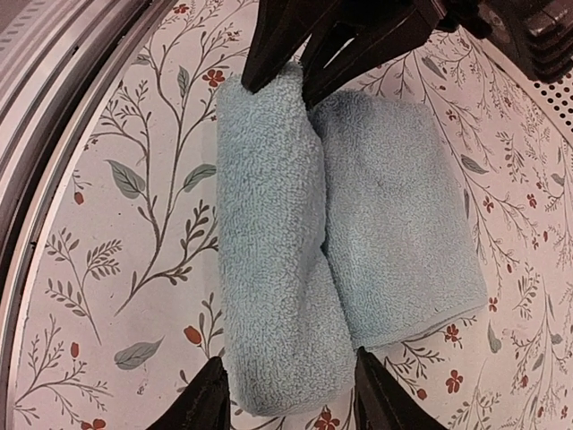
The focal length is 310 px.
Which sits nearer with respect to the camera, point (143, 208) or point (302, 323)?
point (302, 323)

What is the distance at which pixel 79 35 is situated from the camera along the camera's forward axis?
0.18 metres

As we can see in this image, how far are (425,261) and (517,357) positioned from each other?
0.14 metres

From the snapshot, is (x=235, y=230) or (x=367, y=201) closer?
(x=235, y=230)

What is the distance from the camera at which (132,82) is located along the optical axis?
18.2cm

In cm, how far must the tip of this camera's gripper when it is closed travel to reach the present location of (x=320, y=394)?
2.7

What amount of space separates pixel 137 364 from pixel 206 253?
73mm

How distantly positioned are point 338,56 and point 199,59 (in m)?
0.12

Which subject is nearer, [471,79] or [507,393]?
[507,393]

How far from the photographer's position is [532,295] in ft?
0.68

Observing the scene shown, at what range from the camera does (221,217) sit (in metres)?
0.12

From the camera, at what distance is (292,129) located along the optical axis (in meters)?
0.12

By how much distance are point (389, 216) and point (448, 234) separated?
5.0 cm

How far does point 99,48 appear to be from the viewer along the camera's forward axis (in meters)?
0.20

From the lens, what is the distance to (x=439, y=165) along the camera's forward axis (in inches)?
7.78

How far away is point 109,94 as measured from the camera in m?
0.18

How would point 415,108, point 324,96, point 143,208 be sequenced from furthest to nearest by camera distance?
point 415,108
point 143,208
point 324,96

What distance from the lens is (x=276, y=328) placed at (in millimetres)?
106

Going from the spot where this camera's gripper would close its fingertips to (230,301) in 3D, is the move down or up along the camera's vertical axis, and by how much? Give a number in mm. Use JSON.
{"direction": "up", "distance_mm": 18}

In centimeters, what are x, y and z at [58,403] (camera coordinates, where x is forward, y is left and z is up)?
(11.4, 12.9, -10.7)

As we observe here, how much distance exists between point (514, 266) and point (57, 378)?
13.29 inches

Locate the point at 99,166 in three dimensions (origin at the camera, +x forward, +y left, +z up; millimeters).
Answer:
(161, 115, 28)

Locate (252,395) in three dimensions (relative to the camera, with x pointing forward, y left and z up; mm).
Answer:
(103, 14, -70)

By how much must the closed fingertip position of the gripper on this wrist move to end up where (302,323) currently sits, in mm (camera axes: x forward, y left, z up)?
(18, -4, 10)

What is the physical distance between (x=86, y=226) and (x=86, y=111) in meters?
0.10

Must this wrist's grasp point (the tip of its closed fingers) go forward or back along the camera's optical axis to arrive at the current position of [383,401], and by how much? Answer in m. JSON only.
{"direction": "back", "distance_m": 0.028}

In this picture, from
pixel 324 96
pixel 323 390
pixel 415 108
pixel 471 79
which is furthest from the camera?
pixel 471 79
